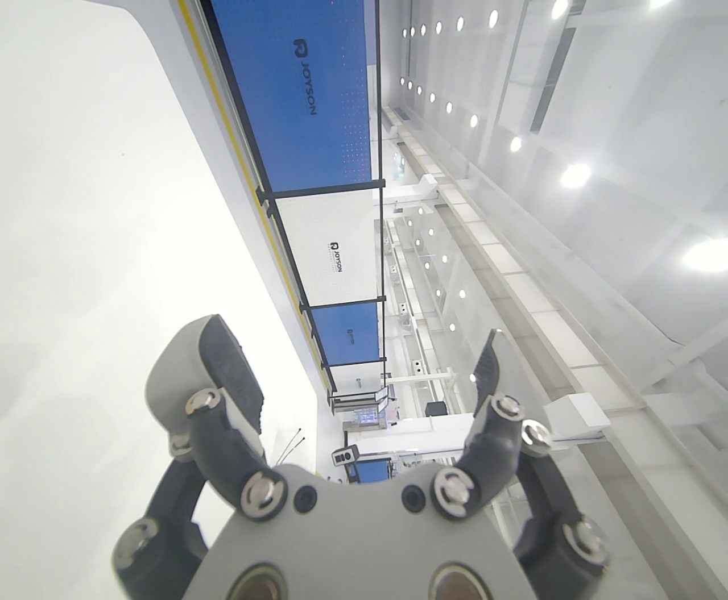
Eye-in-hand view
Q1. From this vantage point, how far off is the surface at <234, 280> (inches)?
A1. 16.4 in

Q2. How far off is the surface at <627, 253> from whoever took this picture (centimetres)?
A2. 301.0 cm

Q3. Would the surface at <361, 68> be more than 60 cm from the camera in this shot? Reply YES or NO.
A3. YES

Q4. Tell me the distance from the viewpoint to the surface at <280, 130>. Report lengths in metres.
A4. 1.619 m

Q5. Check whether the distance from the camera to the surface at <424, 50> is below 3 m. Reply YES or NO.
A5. NO

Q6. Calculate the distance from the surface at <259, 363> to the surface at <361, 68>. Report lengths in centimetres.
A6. 179.7 cm

